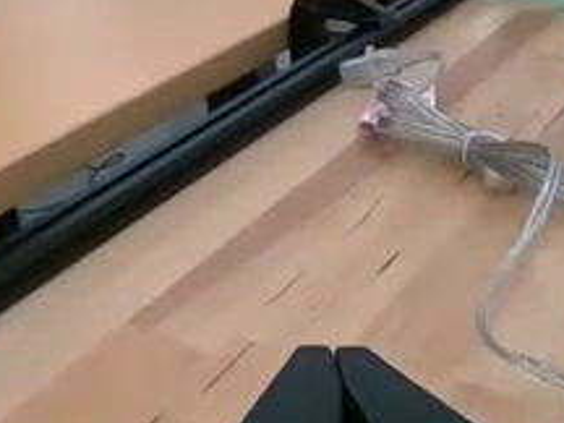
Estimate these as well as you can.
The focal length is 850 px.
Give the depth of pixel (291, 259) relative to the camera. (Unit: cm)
~35.5 cm
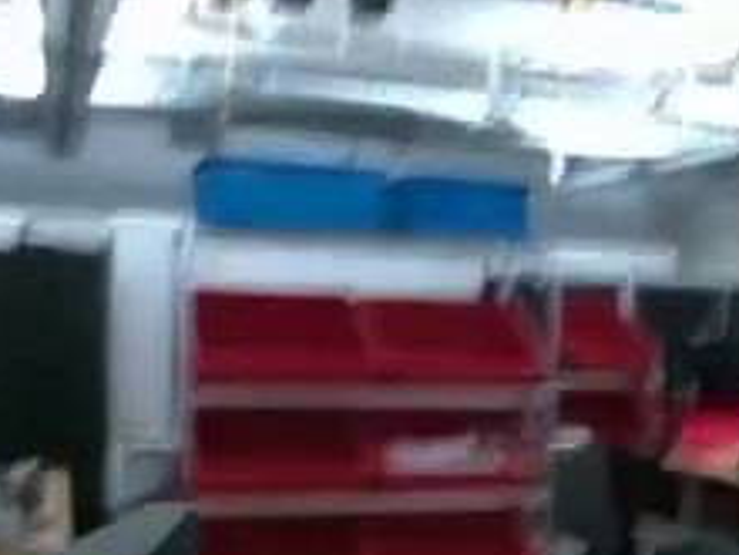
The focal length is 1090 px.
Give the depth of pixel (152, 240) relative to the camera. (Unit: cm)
~415.6 cm
